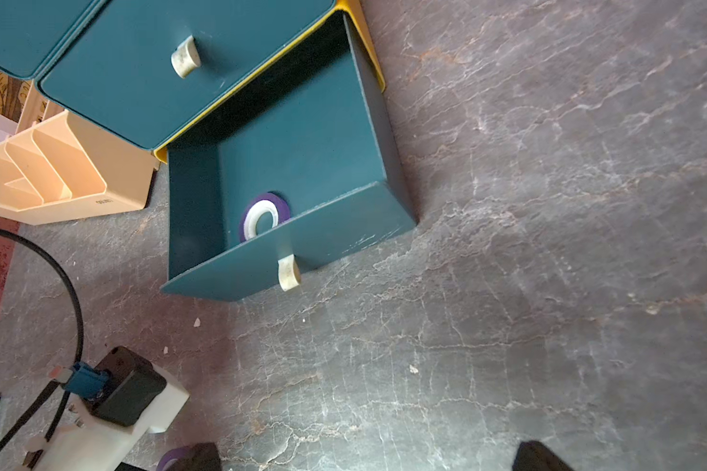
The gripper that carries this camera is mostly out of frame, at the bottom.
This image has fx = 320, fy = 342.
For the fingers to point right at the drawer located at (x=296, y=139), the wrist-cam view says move up.
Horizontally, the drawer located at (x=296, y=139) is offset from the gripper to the left.
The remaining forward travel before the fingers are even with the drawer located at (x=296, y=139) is 25 centimeters.
